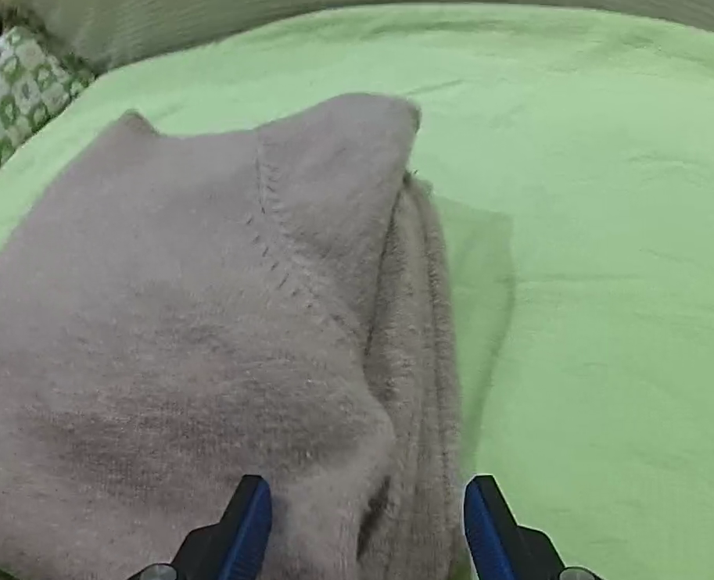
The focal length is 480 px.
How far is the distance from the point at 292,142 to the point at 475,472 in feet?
0.542

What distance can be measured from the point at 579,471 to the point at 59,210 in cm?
26.9

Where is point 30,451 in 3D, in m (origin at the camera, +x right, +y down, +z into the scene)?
(-0.111, 0.049, 0.128)

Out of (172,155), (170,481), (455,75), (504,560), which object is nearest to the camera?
(504,560)

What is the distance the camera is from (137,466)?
121 mm

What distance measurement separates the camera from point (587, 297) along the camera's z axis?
0.189 metres

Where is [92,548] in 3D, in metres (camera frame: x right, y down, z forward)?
(-0.075, 0.069, 0.105)

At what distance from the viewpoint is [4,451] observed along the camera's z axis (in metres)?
0.130

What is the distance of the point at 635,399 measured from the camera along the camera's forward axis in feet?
0.489

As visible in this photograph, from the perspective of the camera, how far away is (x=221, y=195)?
0.204m

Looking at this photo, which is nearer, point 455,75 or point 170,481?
point 170,481

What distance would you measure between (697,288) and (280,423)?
0.187m

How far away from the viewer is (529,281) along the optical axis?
0.667 ft

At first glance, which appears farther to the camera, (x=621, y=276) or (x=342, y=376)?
(x=621, y=276)

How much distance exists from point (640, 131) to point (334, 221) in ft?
0.786

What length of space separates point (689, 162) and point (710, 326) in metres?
0.142

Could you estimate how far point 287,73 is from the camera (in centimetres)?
43.2

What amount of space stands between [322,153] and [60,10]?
0.645 meters

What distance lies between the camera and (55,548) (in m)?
0.106

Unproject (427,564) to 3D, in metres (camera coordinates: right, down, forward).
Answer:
(0.020, 0.077, 0.119)

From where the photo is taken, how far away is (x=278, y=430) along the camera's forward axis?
122 mm

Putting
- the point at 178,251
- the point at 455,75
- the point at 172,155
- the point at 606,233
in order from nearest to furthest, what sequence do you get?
the point at 178,251 → the point at 606,233 → the point at 172,155 → the point at 455,75

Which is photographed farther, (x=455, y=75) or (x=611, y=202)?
(x=455, y=75)
